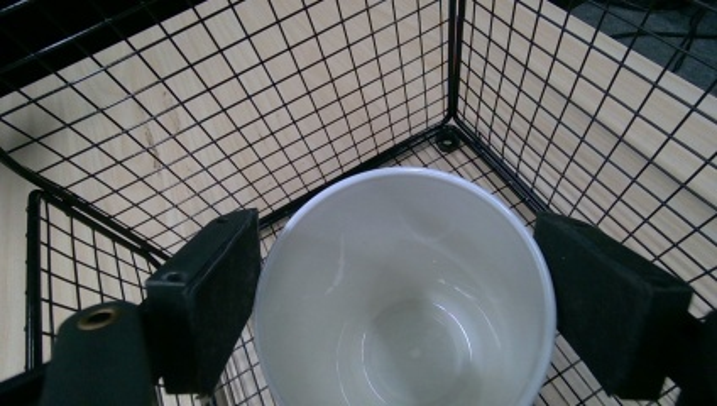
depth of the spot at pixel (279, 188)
Approximately 251 millimeters.
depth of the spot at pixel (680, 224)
Approximately 191 millimeters.
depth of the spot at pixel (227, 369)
Approximately 195 millimeters.
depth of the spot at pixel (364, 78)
Approximately 290 millimeters.
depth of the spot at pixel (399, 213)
Approximately 99 millimeters.
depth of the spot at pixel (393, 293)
Approximately 123 millimeters.
